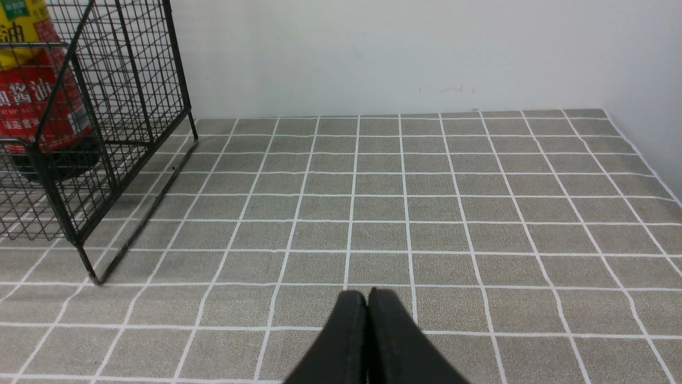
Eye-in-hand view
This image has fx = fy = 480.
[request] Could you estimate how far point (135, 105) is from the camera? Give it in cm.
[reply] 55.2
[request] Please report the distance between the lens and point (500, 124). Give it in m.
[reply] 0.573
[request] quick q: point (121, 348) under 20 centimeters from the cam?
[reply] No
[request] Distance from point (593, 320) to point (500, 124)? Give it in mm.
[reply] 301
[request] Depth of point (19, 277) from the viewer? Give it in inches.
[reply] 14.5
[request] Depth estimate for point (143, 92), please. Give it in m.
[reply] 0.549
